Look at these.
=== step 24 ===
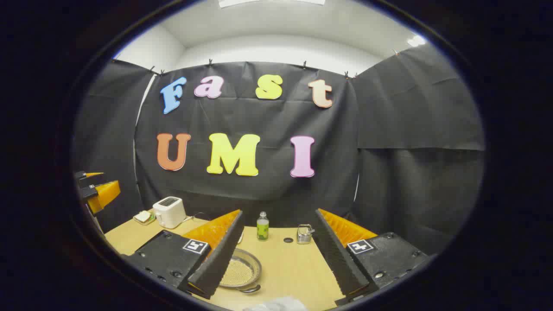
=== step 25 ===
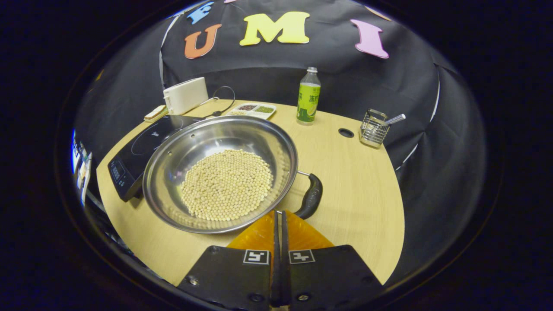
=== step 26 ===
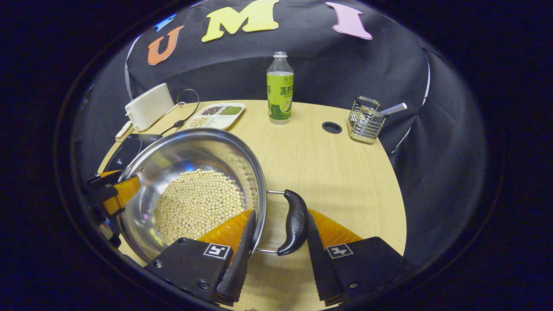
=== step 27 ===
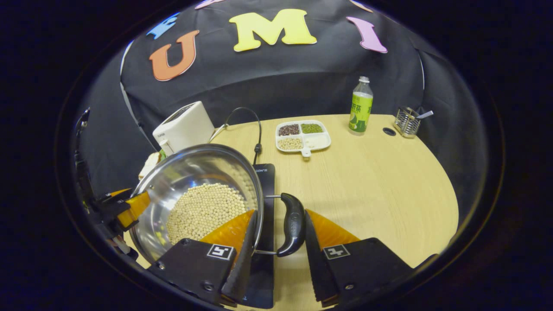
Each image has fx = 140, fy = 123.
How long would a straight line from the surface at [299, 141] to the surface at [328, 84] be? 15.2 inches
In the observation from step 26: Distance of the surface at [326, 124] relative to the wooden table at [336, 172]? 7.5 inches
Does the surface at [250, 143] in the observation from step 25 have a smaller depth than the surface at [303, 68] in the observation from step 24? yes
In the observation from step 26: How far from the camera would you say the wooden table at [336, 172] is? 9.8 inches
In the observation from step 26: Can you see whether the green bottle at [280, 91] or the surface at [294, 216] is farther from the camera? the green bottle at [280, 91]
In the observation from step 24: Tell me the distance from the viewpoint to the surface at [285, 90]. 36.1 inches
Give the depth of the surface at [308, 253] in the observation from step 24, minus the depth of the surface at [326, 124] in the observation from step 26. 6.2 inches
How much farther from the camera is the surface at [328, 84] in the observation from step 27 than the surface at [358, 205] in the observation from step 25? 11.4 inches
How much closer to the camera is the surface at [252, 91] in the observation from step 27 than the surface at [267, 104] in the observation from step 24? 14.9 inches
